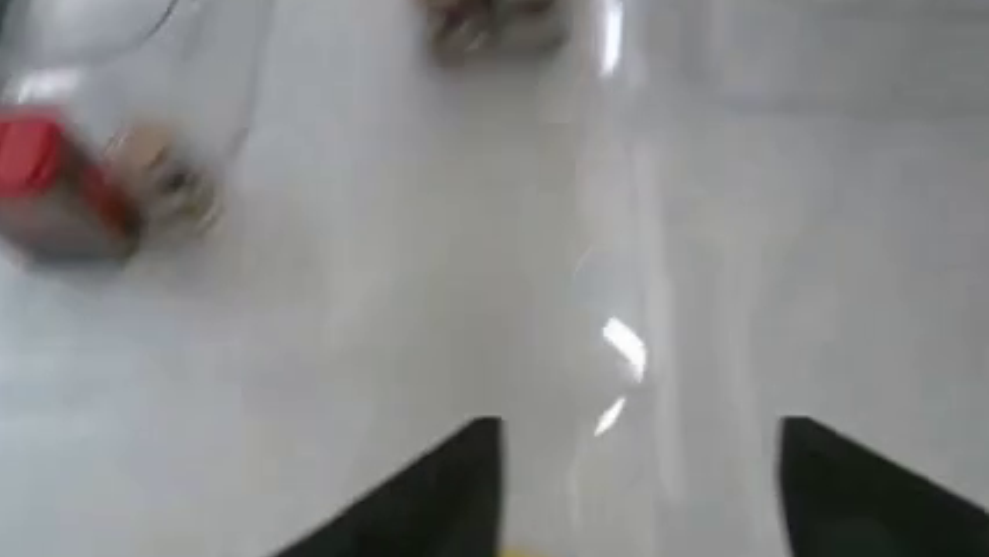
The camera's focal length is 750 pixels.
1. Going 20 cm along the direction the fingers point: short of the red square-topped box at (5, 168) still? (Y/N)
Y
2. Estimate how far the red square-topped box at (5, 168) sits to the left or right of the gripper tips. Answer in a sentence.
The off-center distance of the red square-topped box at (5, 168) from the gripper centerline is 28.3 cm left.
